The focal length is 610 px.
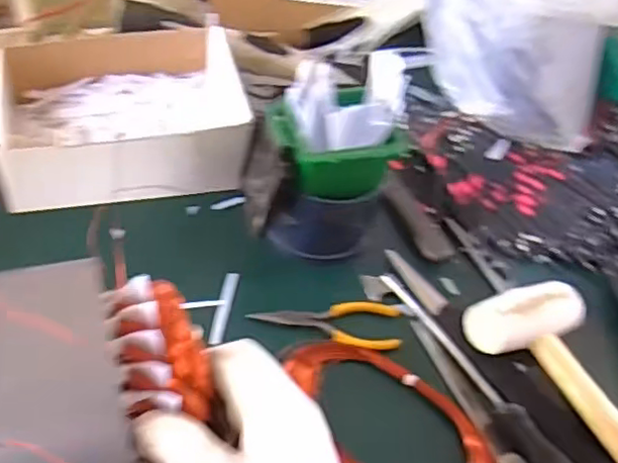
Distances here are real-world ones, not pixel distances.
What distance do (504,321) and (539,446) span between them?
3.87 inches

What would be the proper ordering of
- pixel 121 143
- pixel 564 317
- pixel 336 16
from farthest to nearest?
pixel 336 16, pixel 121 143, pixel 564 317

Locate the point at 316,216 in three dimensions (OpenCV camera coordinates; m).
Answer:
(0.002, -0.010, 0.572)

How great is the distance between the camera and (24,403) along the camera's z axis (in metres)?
0.239

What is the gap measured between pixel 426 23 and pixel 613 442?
18.34 inches

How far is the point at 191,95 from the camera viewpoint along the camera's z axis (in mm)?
685

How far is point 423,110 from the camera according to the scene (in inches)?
27.94

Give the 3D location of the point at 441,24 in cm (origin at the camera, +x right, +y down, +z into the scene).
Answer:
(12.1, -19.9, 70.6)

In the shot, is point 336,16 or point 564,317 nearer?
point 564,317

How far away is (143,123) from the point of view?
63.8 centimetres

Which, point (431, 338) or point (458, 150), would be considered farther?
point (458, 150)

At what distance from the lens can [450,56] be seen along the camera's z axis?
0.697m

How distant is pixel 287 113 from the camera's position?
0.529m

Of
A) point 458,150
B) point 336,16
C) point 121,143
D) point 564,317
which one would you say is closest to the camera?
point 564,317

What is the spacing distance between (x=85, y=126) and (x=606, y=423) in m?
0.521

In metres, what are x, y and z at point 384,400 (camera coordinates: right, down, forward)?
(0.057, 0.136, 0.494)

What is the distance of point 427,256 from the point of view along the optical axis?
0.602 meters

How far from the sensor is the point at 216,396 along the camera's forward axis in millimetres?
297

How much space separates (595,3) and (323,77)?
24.8 centimetres

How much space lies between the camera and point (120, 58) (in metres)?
0.699

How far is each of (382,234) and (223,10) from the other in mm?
381

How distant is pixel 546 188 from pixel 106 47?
0.475m
